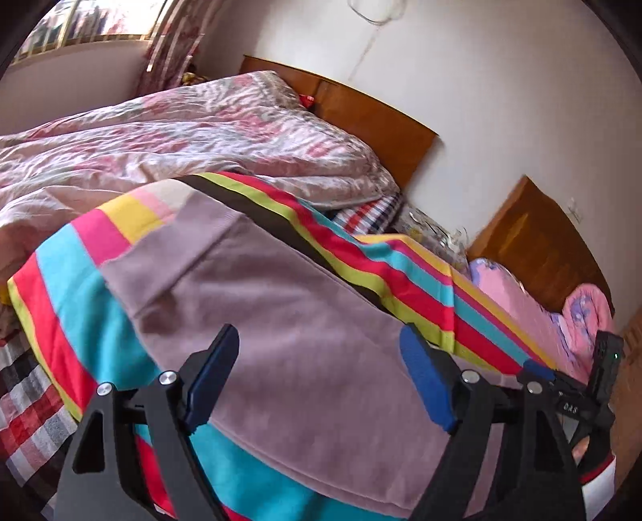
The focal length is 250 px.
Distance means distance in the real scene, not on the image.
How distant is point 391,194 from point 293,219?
117.2cm

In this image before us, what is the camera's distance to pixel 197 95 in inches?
40.32

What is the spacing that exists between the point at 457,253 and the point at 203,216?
1.380 m

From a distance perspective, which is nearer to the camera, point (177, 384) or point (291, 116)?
point (177, 384)

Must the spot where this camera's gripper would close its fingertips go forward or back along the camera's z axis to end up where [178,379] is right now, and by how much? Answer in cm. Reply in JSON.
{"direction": "back", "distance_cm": 6.3}

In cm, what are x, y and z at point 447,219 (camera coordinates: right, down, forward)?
(85.4, -30.5, 150.7)

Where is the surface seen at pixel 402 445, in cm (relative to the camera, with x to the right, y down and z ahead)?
(7.2, 16.0, 16.8)

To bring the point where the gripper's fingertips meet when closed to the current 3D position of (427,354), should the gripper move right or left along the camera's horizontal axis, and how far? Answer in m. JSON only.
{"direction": "right", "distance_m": 0.042}

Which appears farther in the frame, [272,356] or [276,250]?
[276,250]

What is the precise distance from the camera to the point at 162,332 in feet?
0.509

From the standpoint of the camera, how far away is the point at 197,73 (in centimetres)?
150.6

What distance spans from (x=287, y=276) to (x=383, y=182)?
49.57 inches

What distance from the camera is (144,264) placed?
0.575ft

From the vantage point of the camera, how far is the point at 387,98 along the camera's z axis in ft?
4.208

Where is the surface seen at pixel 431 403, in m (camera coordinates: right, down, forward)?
(0.040, 0.050, 0.073)

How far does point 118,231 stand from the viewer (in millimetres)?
195

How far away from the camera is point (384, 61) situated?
3.780 feet

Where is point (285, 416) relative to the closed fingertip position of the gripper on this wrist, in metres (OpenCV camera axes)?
(-0.025, 0.074, 0.022)

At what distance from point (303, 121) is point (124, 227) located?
1.304 meters

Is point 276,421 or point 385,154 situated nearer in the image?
point 276,421

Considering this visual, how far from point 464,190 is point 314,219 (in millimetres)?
1399

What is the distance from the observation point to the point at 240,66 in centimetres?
142.2

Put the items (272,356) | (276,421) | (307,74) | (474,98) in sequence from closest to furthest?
(276,421) → (272,356) → (474,98) → (307,74)

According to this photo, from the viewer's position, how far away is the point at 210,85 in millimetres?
1090

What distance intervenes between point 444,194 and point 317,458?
1.649 metres

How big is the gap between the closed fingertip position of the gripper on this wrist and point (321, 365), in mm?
75

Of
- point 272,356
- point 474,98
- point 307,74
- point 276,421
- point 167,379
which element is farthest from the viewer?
point 307,74
